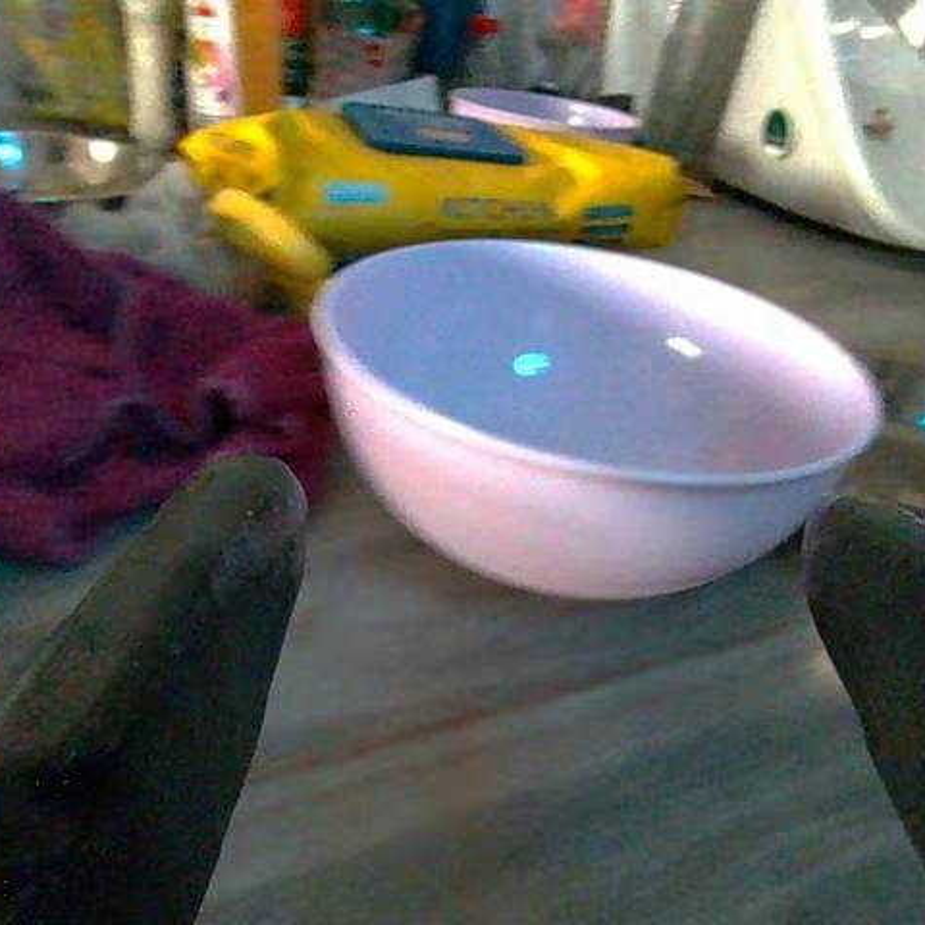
The bowl at (588, 422) measures 115 millimeters across.
